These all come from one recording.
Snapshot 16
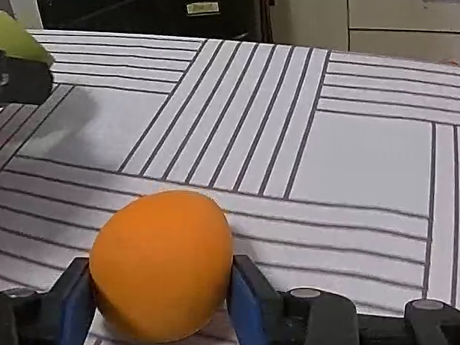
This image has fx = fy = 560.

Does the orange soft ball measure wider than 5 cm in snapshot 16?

nope

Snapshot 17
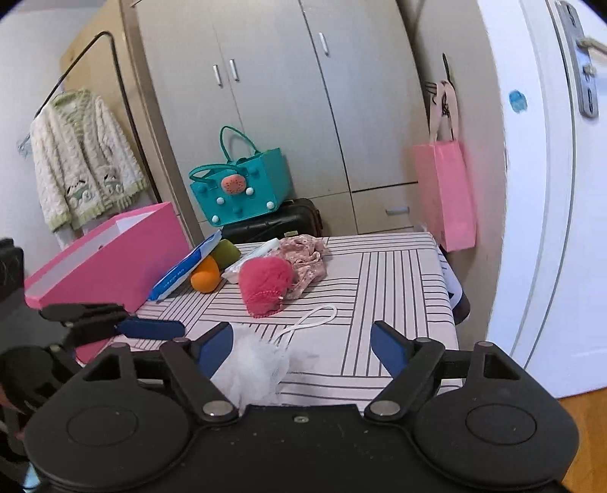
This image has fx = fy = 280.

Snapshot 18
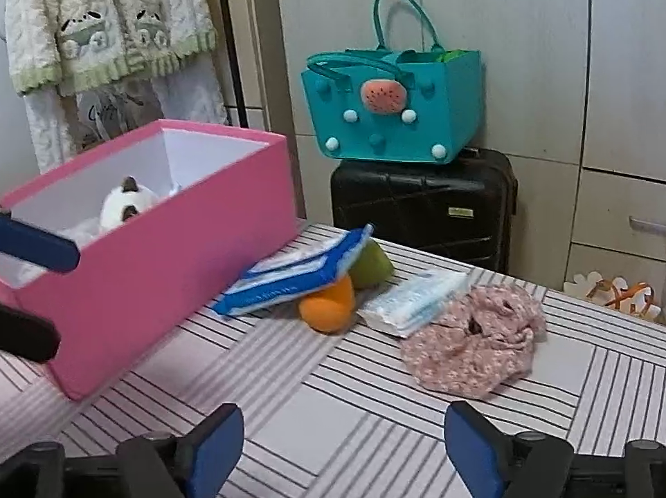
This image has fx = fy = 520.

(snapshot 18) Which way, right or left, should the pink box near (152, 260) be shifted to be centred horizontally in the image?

right

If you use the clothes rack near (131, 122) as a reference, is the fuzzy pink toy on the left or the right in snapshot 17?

right

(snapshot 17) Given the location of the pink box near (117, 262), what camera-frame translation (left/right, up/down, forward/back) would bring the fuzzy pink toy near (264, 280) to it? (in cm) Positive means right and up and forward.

(-22, 2, 5)

